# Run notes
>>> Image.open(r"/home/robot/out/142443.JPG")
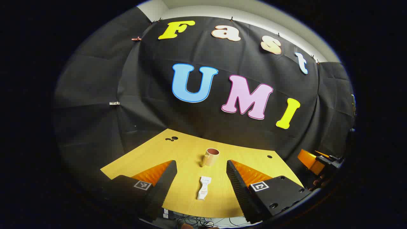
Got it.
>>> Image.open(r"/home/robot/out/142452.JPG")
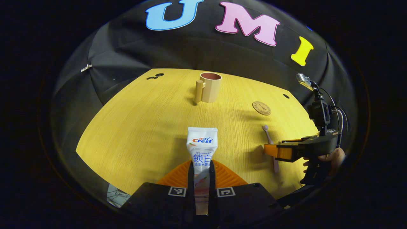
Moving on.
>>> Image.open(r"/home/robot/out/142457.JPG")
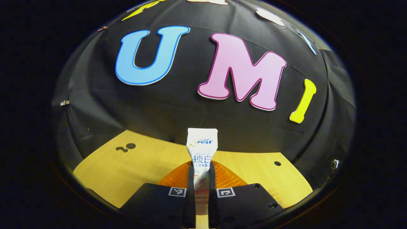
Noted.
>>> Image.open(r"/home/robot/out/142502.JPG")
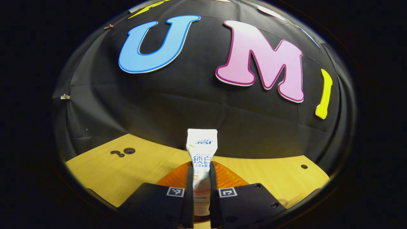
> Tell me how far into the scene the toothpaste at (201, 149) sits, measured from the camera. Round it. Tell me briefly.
Close to 13 centimeters.
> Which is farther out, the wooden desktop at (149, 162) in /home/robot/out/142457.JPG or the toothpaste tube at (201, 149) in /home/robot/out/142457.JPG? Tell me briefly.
That's the wooden desktop.
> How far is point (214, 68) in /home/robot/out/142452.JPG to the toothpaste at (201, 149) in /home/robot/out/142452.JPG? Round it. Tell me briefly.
Straight line: 58 centimeters.
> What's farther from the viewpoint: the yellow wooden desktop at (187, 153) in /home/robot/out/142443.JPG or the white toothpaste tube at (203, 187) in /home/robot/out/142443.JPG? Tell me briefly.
The farther one is the yellow wooden desktop.
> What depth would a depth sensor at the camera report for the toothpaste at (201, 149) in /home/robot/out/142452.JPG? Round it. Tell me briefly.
13 centimeters.
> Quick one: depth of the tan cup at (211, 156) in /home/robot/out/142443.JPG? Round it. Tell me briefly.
The camera is 50 centimeters from the tan cup at (211, 156) in /home/robot/out/142443.JPG.
